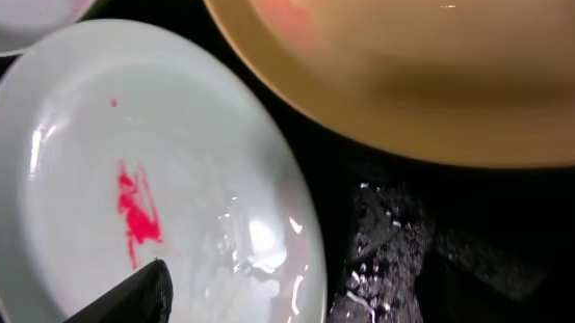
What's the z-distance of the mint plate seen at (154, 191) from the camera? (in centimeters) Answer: Around 15.0 cm.
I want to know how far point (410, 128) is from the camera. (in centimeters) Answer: Approximately 10.0 cm.
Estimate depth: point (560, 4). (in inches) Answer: Estimated at 3.6 in.
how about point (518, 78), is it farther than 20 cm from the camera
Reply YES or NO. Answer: NO
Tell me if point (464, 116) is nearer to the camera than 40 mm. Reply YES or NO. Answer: NO
